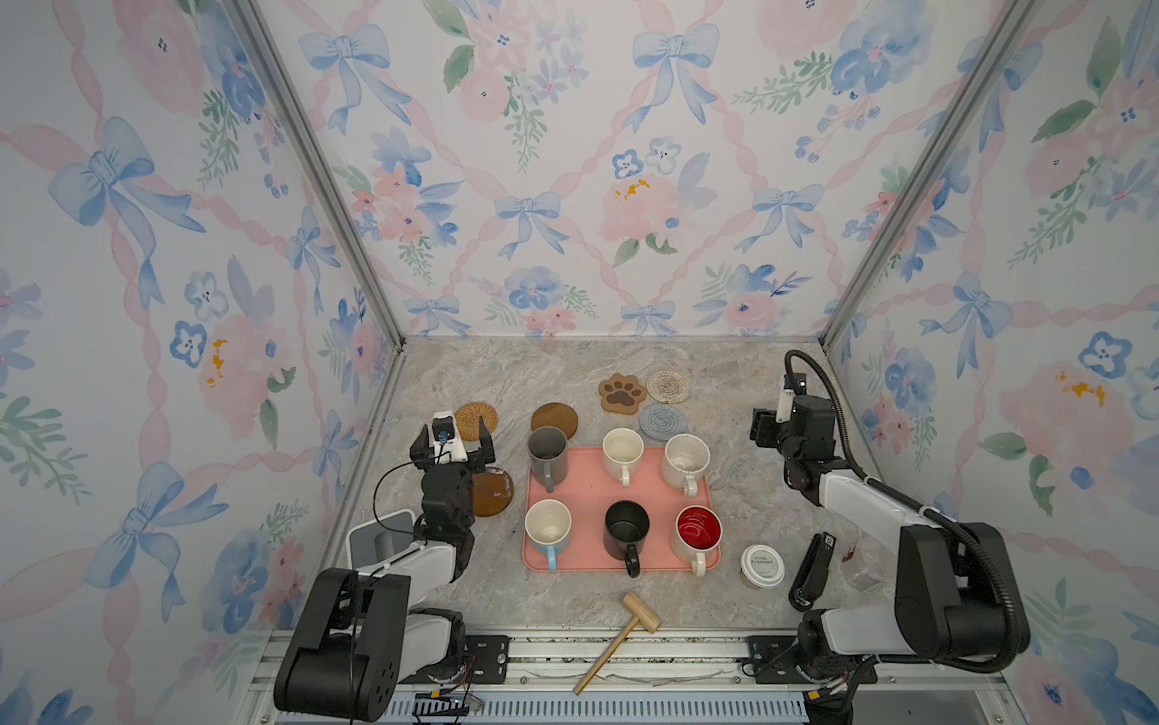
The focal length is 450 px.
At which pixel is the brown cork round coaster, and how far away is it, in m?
(552, 415), 1.065 m
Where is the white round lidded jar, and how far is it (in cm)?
(763, 565), 79.2 cm
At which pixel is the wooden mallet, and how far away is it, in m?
(642, 615), 0.783 m
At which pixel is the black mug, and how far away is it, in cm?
(627, 522), 88.8 cm
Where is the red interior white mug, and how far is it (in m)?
(695, 533), 0.873 m
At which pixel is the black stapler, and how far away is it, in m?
(809, 581), 0.796 m
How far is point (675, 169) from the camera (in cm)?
92.0
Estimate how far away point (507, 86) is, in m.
0.810
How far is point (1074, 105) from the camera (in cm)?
64.1
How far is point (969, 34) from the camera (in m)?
0.744
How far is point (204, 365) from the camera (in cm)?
61.9
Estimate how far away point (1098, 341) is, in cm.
59.7
